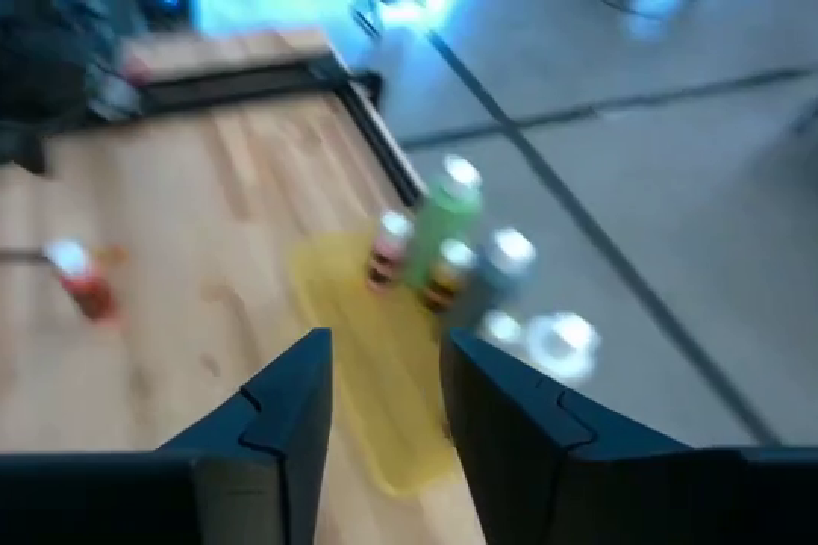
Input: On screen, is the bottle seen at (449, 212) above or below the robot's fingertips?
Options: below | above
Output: above
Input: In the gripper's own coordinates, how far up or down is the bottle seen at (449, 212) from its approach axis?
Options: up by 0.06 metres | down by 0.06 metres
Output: down by 0.06 metres
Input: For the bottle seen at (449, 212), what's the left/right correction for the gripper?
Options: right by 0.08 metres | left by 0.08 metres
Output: right by 0.08 metres
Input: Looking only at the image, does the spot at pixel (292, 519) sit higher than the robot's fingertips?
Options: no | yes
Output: no
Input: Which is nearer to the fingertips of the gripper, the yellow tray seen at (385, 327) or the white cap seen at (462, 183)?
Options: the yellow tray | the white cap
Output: the white cap
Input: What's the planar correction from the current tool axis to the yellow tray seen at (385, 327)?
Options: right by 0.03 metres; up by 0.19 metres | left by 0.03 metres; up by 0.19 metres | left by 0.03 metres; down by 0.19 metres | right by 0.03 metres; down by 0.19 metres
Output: right by 0.03 metres; down by 0.19 metres
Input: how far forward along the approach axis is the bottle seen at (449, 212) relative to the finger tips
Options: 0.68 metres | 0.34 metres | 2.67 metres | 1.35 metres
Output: 0.34 metres
